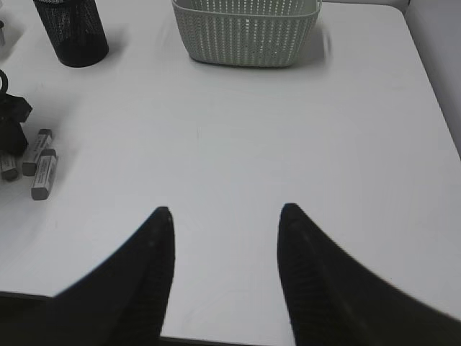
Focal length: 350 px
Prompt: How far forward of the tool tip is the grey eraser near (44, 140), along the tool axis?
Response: 31.0 cm

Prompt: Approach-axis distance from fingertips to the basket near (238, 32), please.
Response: 41.2 cm

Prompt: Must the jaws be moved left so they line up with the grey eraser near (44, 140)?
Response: yes

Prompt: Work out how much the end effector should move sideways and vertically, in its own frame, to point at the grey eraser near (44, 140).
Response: left: 21.8 cm / down: 8.4 cm

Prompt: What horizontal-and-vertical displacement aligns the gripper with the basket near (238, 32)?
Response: right: 2.1 cm / up: 3.1 cm

